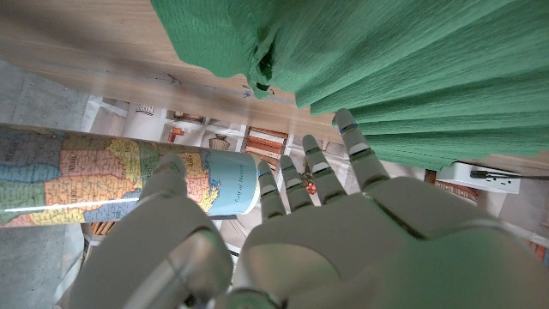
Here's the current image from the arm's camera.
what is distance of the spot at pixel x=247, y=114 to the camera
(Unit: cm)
53.5
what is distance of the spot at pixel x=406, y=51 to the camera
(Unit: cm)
17.1
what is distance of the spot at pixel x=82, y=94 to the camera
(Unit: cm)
79.6
